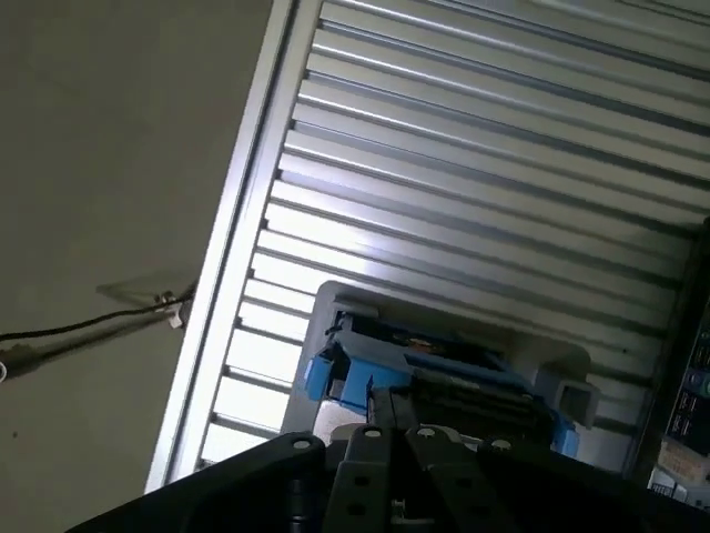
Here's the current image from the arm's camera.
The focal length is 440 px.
- depth at the bare floor seen at <99, 167>: 44.5 inches
- camera range to point <651, 411>: 13.2 inches
- point <163, 291> distance from viewpoint: 44.5 inches
